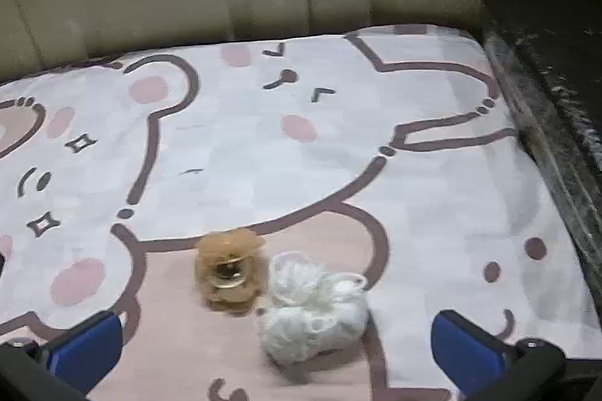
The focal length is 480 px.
In the robot's view, is the white yarn ball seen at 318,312 wider than 4 cm? Return JSON. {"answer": true}
How far should the white yarn ball seen at 318,312 move left/right, up/down and forward/back, in the camera's frame, to reach where the brown plush seen at 229,260 is? (Unit: cm) Roughly is fine. Count right and down and forward as positive. Return JSON. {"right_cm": -6, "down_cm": -3, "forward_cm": 3}
